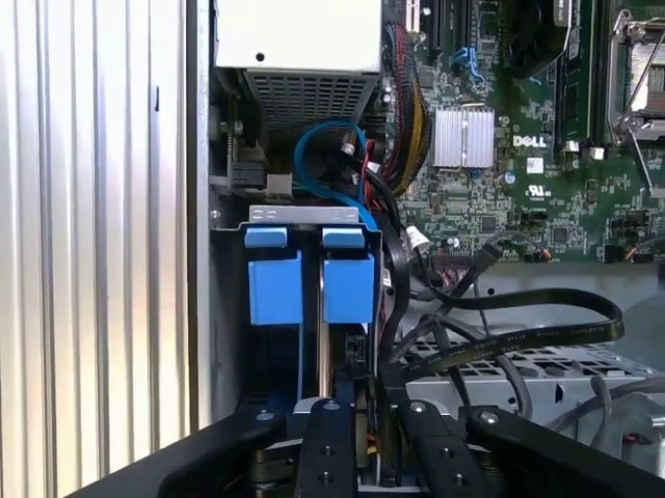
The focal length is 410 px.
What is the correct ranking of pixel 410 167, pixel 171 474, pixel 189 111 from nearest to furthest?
1. pixel 171 474
2. pixel 189 111
3. pixel 410 167

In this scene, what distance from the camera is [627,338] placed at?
0.276 metres

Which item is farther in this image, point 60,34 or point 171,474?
point 60,34

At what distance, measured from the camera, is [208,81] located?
148 mm

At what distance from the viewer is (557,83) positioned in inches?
12.02

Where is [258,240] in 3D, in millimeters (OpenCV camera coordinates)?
(-29, -5, 160)

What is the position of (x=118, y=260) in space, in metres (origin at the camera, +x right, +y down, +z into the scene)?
(-0.163, 0.006, 0.310)

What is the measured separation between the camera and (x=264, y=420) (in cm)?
10.4

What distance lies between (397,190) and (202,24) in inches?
5.55

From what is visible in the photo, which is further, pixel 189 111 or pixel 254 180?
pixel 254 180

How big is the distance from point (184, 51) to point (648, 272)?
410 mm

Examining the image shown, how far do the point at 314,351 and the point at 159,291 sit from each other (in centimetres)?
17.8

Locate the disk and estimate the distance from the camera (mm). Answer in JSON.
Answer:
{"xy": [347, 288], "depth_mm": 167}

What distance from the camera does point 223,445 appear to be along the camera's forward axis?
92mm

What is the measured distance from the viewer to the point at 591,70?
0.917ft

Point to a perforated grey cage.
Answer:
[519, 364]

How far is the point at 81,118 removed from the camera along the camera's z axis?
0.997 feet

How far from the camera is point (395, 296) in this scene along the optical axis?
0.206 metres

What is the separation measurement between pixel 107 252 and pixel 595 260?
14.85 inches
